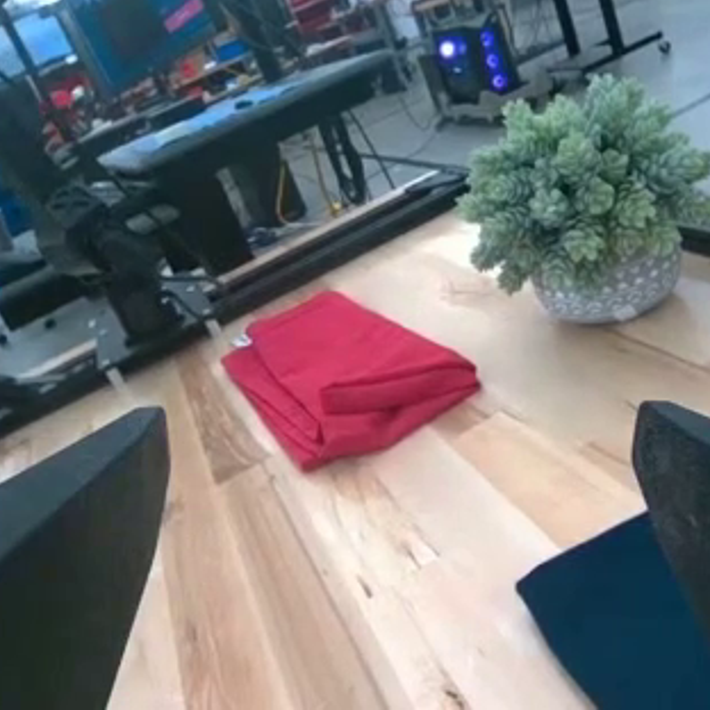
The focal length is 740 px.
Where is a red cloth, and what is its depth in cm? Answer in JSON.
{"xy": [347, 394], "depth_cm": 46.2}
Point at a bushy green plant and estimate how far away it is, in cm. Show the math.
Location: (581, 201)
Edges: (473, 221), (694, 150)
Size in the image = √((694 − 473)² + (221 − 150)²) = 232 px
Physical size ≈ 12.8 cm
Distance = focal length × physical size / size in the image = 740 × 12.8 / 232 = 40.8 cm
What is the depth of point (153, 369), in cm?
72.6
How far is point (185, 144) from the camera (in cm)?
116.0
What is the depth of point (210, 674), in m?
0.338
